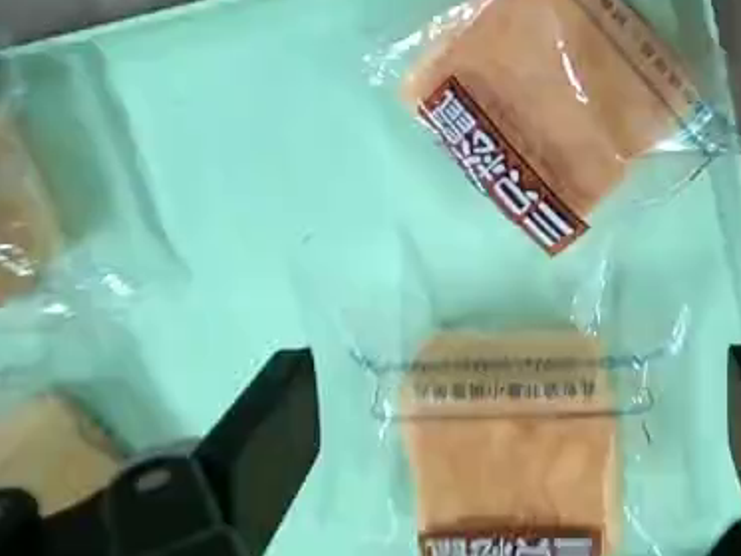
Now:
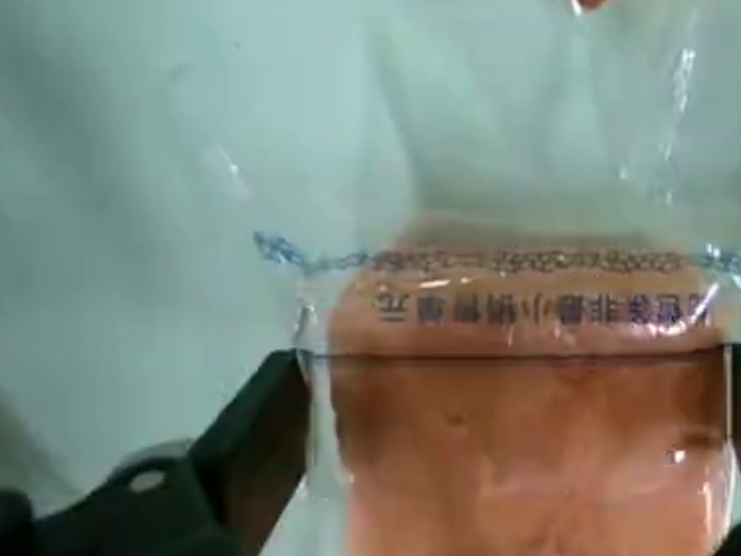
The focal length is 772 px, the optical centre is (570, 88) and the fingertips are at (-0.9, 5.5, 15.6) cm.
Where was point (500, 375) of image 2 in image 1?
[488, 425]
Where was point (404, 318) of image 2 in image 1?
[434, 399]
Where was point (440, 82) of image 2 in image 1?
[456, 252]
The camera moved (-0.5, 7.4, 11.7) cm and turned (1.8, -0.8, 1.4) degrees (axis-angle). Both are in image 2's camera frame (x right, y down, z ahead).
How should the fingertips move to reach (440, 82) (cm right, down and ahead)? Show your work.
Same point in image 1: (456, 252)
Lens distortion: small
Without the rotation = (456, 252) rotated by (-1.8, 0.8, -1.4) degrees = (471, 280)
Shift in y = 280 − 82 = 198 px
Pixels from centre = 280 − 88 = 192 px
Depth = (focal length × move down − pixels from centre × move ahead) ÷ shift = (772 × 7.4 − 192 × 11.7) ÷ 198 = (5712.8 − 2246.4) ÷ 198 = 3466.4 ÷ 198 = 17.5 cm
Right of the camera = (x − centre x) × depth ÷ focal length = (440 − 570) × 17.5 ÷ 772 = -2.9 cm
Down from the camera = (y − centre y) × depth ÷ focal length = (82 − 88) × 17.5 ÷ 772 = -0.1 cm
Offset = (right, down, depth) − fingertips = (-2.9, -0.1, 17.5) − (-0.9, 5.5, 15.6) = (-2.0, -5.6, 1.9) cm
Would the fingertips close on that exact spot? no
